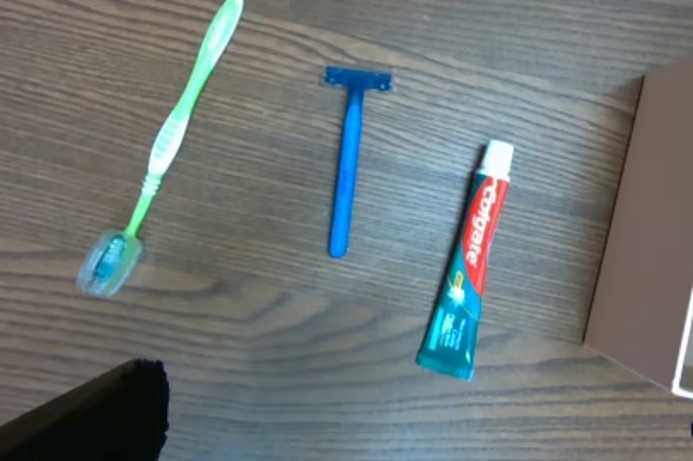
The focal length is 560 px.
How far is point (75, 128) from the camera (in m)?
0.317
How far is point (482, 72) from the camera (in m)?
0.355
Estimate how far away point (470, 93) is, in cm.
35.4
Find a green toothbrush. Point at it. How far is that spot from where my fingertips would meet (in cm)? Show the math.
Where the fingertips would meet: at (423, 392), depth ≈ 9.5 cm
Green toothbrush: at (110, 263), depth ≈ 29.9 cm
Ahead = object depth - fingertip depth = 29.9 - 9.5 = 20.4 cm
Right of the fingertips ≈ -17.2 cm
Down from the fingertips ≈ 0.3 cm
Distance = √(ahead² + right² + down²) = √(20.4² + (-17.2)² + 0.3²) = 26.7 cm
